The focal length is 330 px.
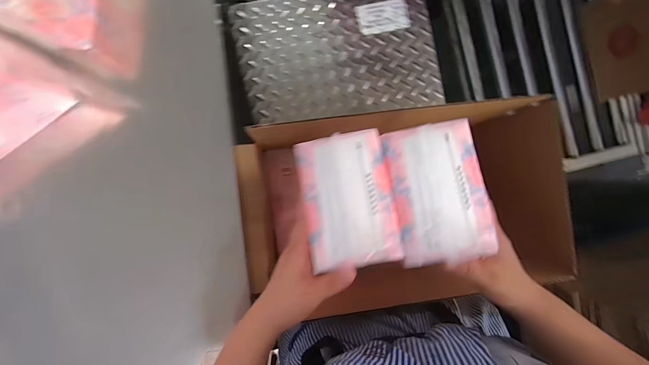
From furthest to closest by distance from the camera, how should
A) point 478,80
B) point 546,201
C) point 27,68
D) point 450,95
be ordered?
point 450,95 > point 478,80 > point 546,201 > point 27,68

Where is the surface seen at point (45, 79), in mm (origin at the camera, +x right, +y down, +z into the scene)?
(-369, -136, 435)

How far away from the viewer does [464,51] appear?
867 millimetres

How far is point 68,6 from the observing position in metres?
0.44

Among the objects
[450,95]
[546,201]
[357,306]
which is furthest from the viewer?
[450,95]

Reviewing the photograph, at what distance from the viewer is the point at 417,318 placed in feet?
1.49

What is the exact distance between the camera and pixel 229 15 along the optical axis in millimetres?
800

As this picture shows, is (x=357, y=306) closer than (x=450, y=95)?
Yes

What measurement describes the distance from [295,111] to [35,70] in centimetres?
51.1

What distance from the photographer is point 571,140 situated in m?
0.89

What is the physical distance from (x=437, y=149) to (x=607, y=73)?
86.9 centimetres

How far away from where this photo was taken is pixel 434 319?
453 millimetres

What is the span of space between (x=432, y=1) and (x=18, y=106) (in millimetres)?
918

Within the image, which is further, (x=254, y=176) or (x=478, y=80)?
(x=478, y=80)

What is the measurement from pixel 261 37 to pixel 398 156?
2.064 ft

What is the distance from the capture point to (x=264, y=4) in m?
0.81

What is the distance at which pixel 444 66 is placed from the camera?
0.95 m

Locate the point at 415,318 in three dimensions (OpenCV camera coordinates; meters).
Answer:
(0.126, 0.188, 0.452)

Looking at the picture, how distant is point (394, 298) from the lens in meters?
0.68

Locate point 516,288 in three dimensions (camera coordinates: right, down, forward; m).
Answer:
(0.196, 0.108, 0.335)

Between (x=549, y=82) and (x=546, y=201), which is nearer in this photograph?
(x=546, y=201)

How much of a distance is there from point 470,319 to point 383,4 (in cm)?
72.4

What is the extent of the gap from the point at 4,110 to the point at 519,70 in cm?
106.7
